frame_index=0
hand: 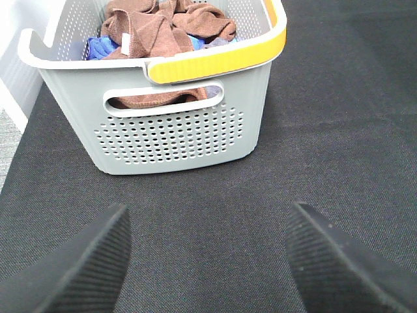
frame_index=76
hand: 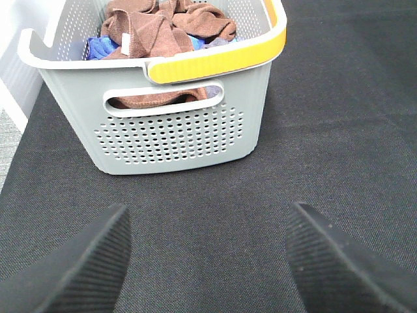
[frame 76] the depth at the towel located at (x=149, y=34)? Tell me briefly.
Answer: Around 18.7 in.
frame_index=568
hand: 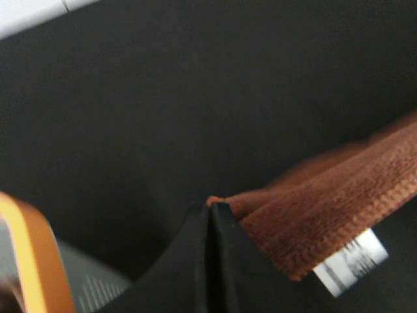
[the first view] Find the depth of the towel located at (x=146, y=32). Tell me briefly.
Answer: Approximately 18.9 in.
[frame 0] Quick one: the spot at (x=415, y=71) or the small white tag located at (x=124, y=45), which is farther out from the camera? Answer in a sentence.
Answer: The more distant is the spot at (x=415, y=71).
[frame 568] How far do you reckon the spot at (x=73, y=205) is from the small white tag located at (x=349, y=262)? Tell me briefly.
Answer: About 12.9 in.
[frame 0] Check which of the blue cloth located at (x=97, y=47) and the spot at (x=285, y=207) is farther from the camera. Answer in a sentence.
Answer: The blue cloth located at (x=97, y=47) is further.
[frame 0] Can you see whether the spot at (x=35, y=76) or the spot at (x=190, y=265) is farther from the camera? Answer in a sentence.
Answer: The more distant is the spot at (x=35, y=76).
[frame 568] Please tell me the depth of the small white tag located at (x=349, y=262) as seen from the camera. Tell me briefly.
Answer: Approximately 12.0 in.
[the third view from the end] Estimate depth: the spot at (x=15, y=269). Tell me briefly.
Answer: 14.2 in from the camera.
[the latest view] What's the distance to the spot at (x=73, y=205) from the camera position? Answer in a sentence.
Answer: Its depth is about 16.5 in.
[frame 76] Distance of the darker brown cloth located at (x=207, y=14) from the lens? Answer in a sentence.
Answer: The darker brown cloth located at (x=207, y=14) sits about 22.0 in away.
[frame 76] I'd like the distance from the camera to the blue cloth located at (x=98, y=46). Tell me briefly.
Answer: Looks like 19.5 in.
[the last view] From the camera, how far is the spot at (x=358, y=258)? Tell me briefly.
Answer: 12.1 in, roughly.
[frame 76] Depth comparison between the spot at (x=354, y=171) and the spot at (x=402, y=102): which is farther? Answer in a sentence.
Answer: The spot at (x=402, y=102), it's more distant.
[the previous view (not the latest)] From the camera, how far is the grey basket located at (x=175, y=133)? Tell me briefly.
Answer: Approximately 14.7 in.
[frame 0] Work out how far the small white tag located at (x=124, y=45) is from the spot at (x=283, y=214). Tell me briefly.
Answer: Somewhere around 12.1 in.
